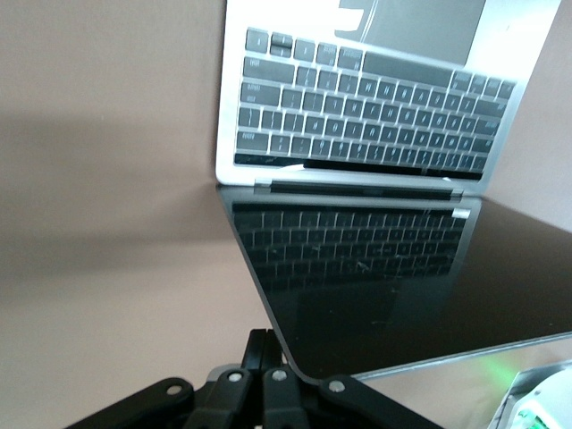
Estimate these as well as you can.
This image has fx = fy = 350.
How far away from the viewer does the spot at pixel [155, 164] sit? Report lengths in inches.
10.8 in.
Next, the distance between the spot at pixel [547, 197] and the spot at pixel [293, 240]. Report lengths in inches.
15.3 in.
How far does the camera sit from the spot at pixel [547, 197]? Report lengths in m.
0.436 m.
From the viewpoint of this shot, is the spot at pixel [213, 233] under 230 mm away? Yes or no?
No.
